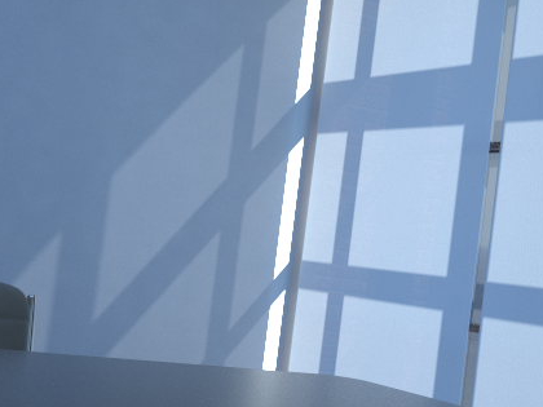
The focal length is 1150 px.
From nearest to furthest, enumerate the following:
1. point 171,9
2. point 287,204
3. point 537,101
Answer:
point 537,101 < point 171,9 < point 287,204

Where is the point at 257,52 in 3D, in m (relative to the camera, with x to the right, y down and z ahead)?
(-0.07, -0.73, 5.54)

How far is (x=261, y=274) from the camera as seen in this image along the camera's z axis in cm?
558

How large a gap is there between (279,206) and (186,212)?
0.52 meters

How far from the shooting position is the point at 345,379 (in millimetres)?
2409

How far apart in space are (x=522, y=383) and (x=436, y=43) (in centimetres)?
151

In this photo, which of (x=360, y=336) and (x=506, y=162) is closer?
(x=506, y=162)

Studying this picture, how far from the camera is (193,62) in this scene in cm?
535

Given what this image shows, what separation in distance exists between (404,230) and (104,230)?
133 cm

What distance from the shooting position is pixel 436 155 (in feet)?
15.9

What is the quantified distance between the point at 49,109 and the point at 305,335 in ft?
5.29

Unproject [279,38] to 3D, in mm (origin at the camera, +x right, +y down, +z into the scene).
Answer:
(39, -808, 5606)

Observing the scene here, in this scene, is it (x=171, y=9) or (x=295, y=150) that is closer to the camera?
(x=171, y=9)

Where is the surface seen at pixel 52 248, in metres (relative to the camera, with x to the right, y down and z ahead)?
(-0.97, 0.20, 5.00)

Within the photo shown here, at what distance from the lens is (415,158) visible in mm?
4947

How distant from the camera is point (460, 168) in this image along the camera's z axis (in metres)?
4.70

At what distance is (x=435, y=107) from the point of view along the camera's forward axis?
4885mm

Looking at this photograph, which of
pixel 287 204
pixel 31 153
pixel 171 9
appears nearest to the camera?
pixel 31 153

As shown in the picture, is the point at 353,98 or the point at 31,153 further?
the point at 353,98

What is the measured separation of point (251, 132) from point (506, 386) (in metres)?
1.85

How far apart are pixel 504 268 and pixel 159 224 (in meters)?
1.65

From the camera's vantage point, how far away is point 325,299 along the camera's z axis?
537 cm

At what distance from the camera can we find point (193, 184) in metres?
5.37
